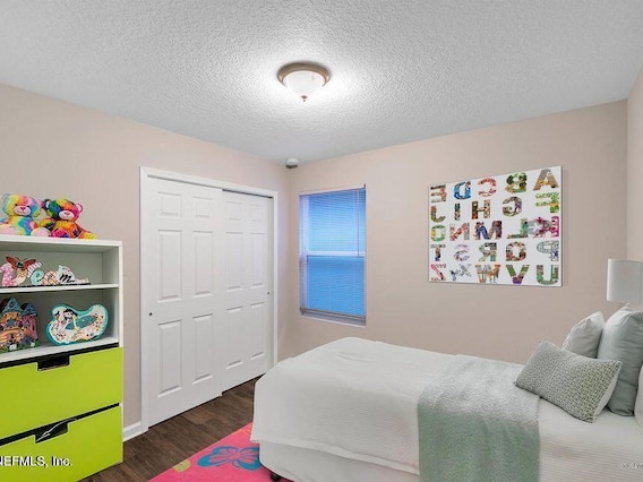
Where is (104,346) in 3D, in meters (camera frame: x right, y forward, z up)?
(-1.40, 2.24, -0.68)

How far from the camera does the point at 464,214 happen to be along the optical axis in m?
3.20

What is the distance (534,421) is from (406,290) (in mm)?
2028

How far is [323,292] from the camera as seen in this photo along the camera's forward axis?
4.17 meters

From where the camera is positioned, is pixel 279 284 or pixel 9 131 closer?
pixel 9 131

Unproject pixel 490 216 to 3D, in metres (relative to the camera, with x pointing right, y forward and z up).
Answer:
(1.44, 3.07, 0.21)

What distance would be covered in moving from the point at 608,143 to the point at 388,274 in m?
2.01

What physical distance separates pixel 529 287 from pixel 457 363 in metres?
1.15

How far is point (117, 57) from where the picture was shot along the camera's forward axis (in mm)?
1889

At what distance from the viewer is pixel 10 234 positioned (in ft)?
6.22

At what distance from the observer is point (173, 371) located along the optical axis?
310cm

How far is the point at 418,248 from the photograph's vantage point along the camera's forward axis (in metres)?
3.46

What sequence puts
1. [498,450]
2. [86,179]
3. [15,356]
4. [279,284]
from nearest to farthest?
1. [498,450]
2. [15,356]
3. [86,179]
4. [279,284]

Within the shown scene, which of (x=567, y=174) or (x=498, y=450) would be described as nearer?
(x=498, y=450)

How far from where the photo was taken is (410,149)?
3.50 m

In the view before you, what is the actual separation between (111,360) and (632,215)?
3567 mm

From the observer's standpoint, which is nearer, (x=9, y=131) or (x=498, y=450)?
(x=498, y=450)

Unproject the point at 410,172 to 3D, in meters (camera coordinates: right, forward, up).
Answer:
(0.87, 3.51, 0.67)

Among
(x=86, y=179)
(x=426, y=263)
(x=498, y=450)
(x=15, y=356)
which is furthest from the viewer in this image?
(x=426, y=263)

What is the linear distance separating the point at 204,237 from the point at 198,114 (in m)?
1.17

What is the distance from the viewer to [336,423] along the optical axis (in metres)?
1.88

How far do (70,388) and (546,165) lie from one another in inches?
144

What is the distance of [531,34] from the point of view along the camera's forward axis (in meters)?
1.77
